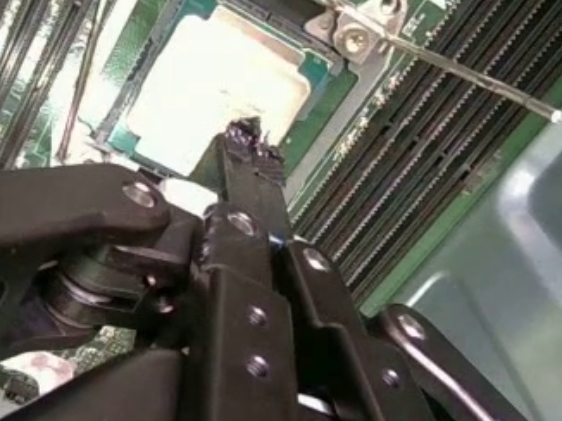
The camera depth at point (54, 178) is 4.0 in.
Of the two, point (319, 95) and point (99, 304), the farther is point (319, 95).
Subtracting the depth of point (150, 333) from that of point (81, 76) gives 3.0 in.
The segment joining point (150, 333) and point (319, 95) has a length of 4.3 in.
Of the two, point (528, 85) and point (526, 394), the farther is point (528, 85).
A straight line from point (99, 304) to point (528, 85) would be 6.0 in long.
